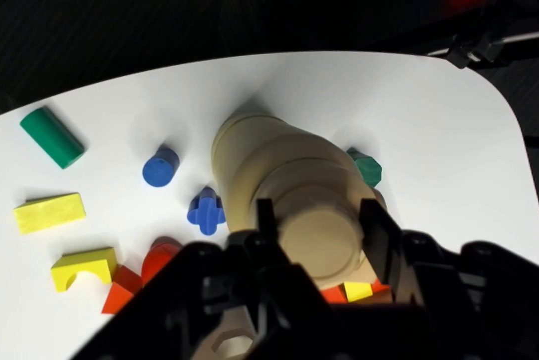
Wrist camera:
### Is it accurate to tell a viewer of this photo that the yellow block at pixel (x=47, y=213) sits on the right side of the dark green block at pixel (x=371, y=169)?
a: yes
b: no
b

### If the camera wanted to lean toward the yellow block at pixel (x=47, y=213), which way would it lean, left or right?
a: right
b: left
b

### If a scanner swept across the photo starting from its left edge, which would it reach first, the green cylinder at pixel (x=42, y=125) or the blue block at pixel (x=162, y=164)?
a: the green cylinder
b: the blue block
a

### After a horizontal flip of the image, would the blue block at pixel (x=162, y=164) sit on the left side of the green cylinder at pixel (x=42, y=125)?
a: no
b: yes
b

### Would cropping away the left half of the photo leave the dark green block at pixel (x=371, y=169) in it?
a: yes
b: no
a

